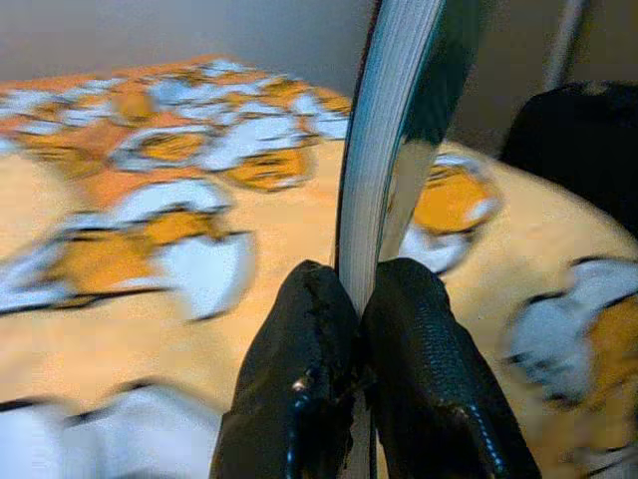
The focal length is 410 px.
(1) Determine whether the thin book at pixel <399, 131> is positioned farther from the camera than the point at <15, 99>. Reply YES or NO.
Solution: NO
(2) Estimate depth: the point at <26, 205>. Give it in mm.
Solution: The depth is 387 mm.
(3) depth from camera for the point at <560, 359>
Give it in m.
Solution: Roughly 0.357 m.
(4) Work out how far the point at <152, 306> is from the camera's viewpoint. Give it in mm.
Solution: Roughly 316 mm.
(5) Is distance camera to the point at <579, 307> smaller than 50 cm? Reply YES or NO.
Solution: YES
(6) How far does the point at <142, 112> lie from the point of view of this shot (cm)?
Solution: Around 80.9 cm.
